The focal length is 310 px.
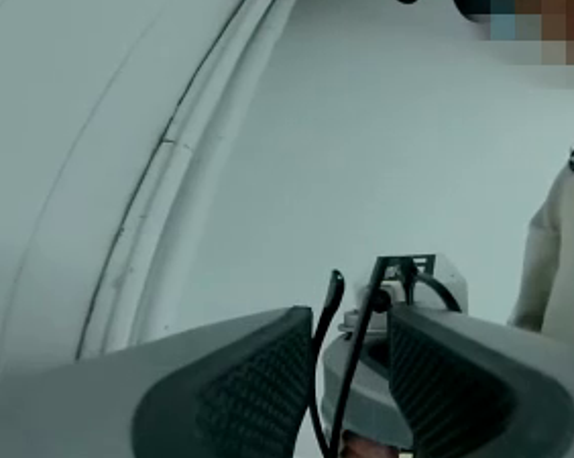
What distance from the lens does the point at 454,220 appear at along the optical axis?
98.3 centimetres

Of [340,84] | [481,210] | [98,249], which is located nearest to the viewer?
[98,249]

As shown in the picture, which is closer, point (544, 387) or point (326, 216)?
point (544, 387)

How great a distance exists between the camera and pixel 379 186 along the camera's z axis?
1.033 meters

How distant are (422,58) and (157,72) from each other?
109.8 centimetres

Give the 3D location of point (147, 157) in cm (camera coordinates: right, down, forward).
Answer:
(-36.8, -17.3, 77.8)

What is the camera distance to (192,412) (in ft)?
0.213

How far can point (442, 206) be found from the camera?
0.997 m

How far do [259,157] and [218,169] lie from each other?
153 millimetres

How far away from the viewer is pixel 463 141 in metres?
1.034

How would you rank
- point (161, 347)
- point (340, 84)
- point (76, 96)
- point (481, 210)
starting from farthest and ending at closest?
point (340, 84), point (481, 210), point (76, 96), point (161, 347)

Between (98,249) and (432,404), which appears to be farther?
(98,249)

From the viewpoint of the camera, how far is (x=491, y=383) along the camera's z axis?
0.208ft

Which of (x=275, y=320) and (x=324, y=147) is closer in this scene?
(x=275, y=320)

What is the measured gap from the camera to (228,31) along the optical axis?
0.882 m

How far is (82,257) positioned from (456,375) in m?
0.755

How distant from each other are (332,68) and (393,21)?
1.508ft

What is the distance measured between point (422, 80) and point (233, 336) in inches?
52.74

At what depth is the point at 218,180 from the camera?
1015mm

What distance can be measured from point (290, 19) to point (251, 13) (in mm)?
399

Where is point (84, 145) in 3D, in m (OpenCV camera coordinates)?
(-0.407, -0.146, 0.561)

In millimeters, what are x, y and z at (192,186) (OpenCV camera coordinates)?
(-295, -126, 954)

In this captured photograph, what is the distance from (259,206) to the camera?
3.389 ft
